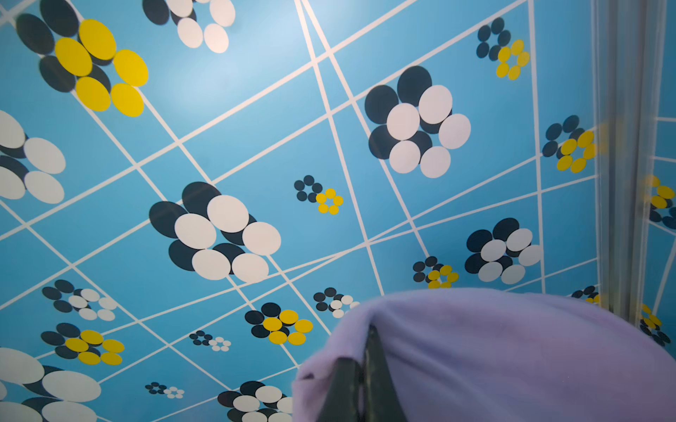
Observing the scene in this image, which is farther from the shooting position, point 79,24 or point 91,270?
point 91,270

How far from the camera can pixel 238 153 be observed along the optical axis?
0.957ft

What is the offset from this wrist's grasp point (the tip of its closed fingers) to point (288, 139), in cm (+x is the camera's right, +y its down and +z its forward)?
(-8.0, -12.6, 19.5)

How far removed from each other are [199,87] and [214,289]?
28.0 centimetres

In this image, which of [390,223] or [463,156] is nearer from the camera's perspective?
[463,156]

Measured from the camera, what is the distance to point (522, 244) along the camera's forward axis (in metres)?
0.38

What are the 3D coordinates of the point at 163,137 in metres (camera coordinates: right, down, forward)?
(-0.226, -0.075, 0.277)

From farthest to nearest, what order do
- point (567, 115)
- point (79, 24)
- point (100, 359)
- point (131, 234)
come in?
point (100, 359), point (131, 234), point (567, 115), point (79, 24)

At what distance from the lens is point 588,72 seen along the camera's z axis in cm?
28.0

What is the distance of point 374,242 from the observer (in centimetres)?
36.1

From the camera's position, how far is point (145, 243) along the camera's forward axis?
0.33 meters

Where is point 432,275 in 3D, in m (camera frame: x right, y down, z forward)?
(0.132, 0.111, 0.398)

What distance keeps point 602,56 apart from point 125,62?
1.722 feet

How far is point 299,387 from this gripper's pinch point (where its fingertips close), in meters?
0.03

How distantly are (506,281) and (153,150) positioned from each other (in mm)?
558

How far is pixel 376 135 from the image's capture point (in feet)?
0.97

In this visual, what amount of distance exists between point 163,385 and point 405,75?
668mm

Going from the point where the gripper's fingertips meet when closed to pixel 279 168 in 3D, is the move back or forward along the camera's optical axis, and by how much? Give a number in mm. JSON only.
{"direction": "forward", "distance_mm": 209}

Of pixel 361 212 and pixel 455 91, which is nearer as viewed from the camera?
pixel 455 91

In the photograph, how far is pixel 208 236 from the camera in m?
0.34

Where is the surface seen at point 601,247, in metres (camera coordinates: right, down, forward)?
(0.410, 0.067, 0.392)

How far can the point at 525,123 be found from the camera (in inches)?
11.84

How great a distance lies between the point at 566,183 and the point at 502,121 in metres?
0.15

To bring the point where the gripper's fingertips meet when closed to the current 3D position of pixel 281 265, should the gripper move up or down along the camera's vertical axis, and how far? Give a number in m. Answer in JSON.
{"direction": "down", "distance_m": 0.038}

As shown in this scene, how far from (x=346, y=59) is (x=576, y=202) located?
1.263 ft

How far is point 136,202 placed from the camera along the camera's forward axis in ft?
1.01

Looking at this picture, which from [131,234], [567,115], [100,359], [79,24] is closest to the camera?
[79,24]
